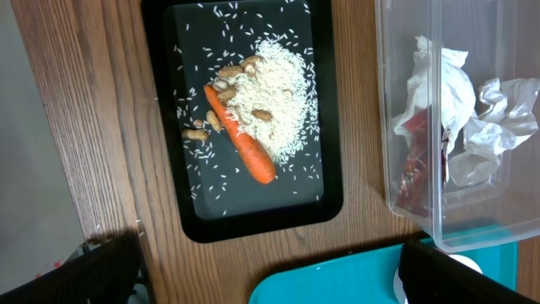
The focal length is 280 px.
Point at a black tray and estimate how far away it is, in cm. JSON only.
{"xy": [256, 208], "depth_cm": 34.6}
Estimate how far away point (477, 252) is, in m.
0.420
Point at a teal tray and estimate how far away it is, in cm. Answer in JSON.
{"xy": [351, 279], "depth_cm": 39.0}
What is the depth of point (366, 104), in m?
0.347
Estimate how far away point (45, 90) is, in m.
0.281
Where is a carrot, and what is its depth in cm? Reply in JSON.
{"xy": [257, 161], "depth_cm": 31.2}
